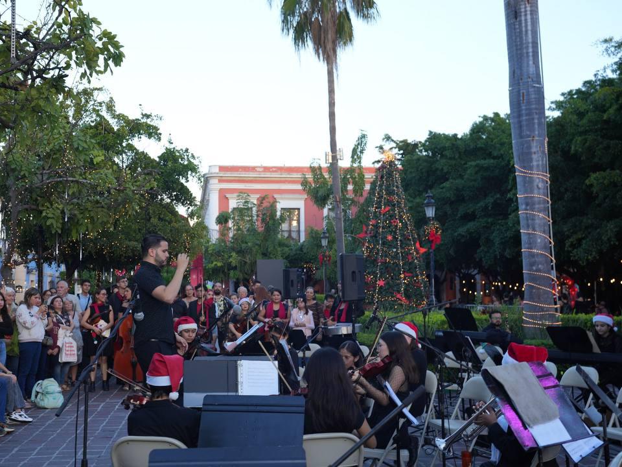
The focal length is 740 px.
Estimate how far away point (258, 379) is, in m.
5.504
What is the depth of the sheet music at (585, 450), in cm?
475.0
